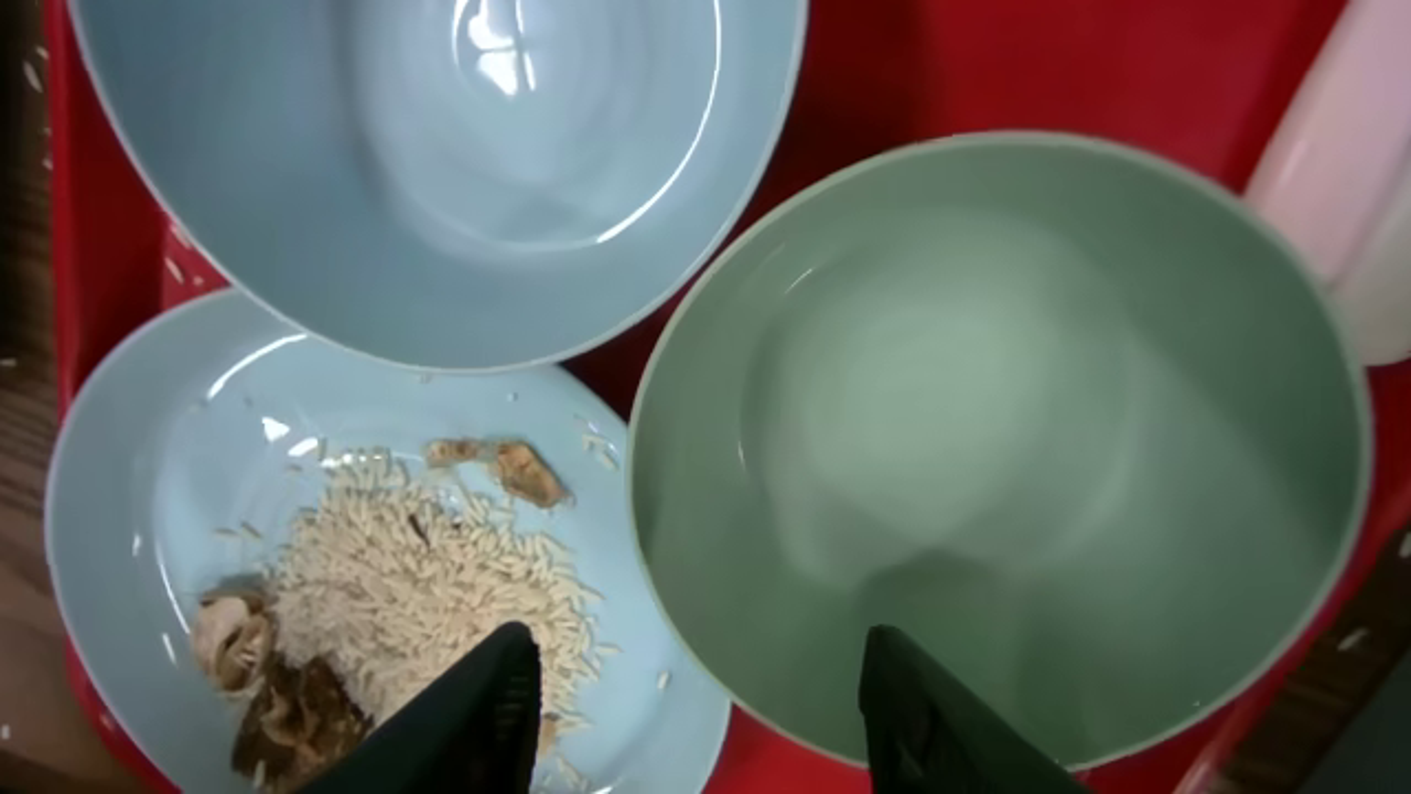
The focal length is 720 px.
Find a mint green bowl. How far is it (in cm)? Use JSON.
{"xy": [993, 420], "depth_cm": 16.3}
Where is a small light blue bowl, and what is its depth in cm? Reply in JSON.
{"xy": [444, 155], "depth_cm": 16.1}
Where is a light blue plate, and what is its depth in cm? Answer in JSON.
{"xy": [133, 486], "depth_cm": 19.5}
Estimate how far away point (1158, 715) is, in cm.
13.3
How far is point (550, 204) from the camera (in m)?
0.16
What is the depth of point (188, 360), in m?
0.18
